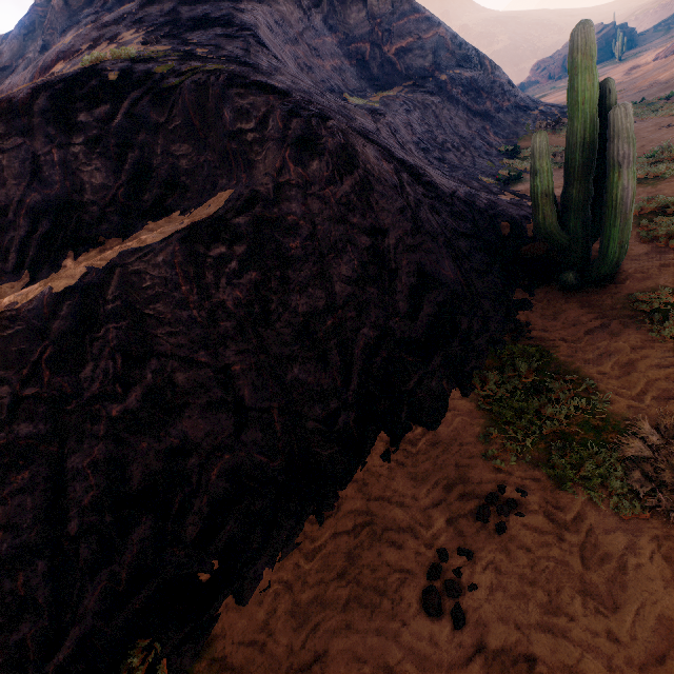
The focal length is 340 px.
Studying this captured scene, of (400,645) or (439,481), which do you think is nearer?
(400,645)

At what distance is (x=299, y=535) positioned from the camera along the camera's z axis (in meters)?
4.21

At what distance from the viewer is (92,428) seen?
3.96m

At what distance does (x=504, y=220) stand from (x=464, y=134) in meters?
10.7

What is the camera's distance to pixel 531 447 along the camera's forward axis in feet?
13.7

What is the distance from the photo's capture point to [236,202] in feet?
17.0

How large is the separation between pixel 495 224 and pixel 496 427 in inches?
214

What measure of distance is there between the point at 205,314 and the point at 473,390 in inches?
162

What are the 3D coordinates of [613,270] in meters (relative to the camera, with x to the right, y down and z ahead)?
(4.90, -1.19, 5.97)

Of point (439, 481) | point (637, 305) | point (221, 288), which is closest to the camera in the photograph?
point (439, 481)

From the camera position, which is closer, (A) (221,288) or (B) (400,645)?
(B) (400,645)

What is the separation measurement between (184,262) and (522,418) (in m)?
5.00

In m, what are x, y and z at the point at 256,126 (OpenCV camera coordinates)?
(-1.35, -3.53, 5.66)

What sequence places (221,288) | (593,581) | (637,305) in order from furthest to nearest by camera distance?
(637,305), (221,288), (593,581)

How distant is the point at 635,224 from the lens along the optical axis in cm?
797

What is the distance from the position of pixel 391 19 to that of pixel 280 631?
25.9 metres

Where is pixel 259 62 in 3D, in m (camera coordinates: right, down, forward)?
(-2.21, -7.84, 9.62)

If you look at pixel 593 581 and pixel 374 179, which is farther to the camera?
pixel 374 179

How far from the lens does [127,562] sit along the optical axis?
12.3ft

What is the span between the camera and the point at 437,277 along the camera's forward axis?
599cm

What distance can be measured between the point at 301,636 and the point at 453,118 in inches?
786

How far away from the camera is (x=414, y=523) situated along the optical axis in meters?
3.90

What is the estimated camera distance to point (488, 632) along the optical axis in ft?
9.55
